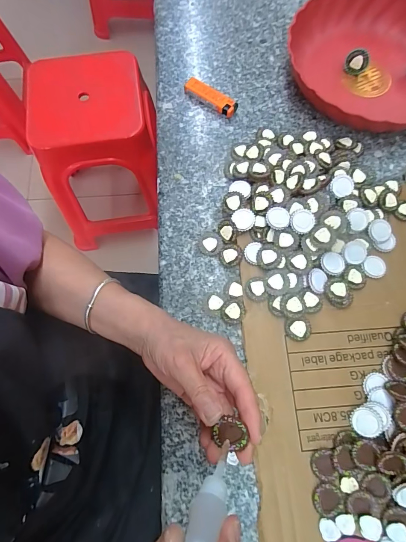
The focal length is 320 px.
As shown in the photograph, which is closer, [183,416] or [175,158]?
[183,416]

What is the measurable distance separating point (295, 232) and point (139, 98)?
59.9 cm

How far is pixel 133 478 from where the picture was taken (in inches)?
15.74

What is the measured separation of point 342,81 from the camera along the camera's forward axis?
47.8 centimetres

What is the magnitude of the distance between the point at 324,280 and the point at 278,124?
0.235 metres

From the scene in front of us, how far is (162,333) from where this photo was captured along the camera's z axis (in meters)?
0.292

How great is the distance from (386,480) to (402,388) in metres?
0.084

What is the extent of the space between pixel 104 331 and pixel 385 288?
0.316 metres

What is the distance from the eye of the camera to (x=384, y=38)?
19.24 inches

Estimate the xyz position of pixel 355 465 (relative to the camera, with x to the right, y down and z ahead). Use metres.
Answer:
(0.143, 0.182, 0.308)

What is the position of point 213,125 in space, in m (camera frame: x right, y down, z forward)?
(0.015, -0.203, 0.448)

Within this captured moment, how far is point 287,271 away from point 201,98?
0.278 meters

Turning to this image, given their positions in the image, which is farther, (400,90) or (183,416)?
(400,90)

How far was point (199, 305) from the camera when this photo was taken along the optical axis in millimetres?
372

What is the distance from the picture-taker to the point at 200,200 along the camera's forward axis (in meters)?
0.413

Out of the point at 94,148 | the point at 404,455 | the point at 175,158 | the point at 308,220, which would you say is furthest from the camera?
the point at 94,148

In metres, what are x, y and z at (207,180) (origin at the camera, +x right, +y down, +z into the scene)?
(0.005, -0.119, 0.422)

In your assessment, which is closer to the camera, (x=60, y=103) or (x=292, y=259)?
(x=292, y=259)

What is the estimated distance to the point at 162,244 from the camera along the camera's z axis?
39.6 centimetres

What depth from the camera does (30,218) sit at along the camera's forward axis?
1.068ft

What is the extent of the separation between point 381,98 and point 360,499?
50.2 centimetres

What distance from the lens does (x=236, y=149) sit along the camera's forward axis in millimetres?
431

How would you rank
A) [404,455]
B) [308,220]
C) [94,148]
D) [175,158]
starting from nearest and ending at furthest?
[404,455], [308,220], [175,158], [94,148]
